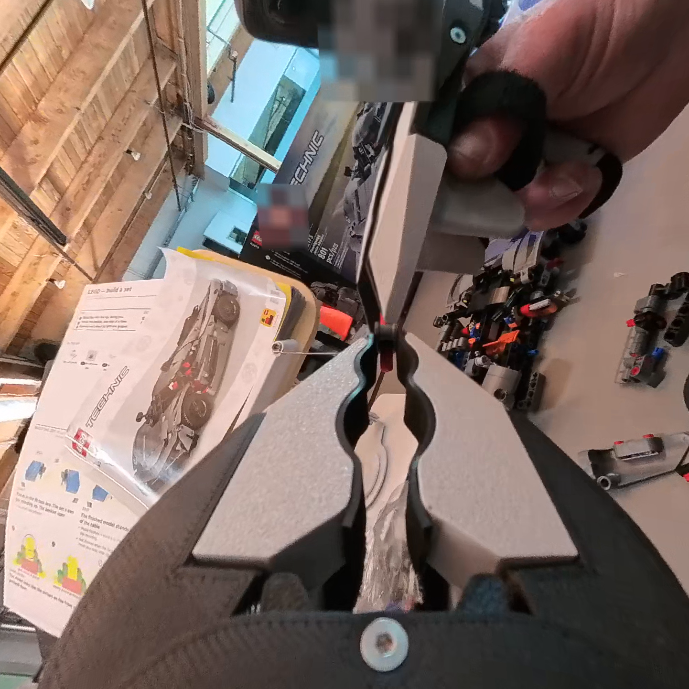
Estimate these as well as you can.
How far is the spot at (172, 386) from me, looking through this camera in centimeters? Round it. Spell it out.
forty-three centimetres
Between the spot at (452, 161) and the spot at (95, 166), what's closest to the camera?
the spot at (452, 161)
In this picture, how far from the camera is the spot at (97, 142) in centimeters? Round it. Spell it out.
five hundred fifty-eight centimetres
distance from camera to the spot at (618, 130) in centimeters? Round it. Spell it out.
seventeen centimetres
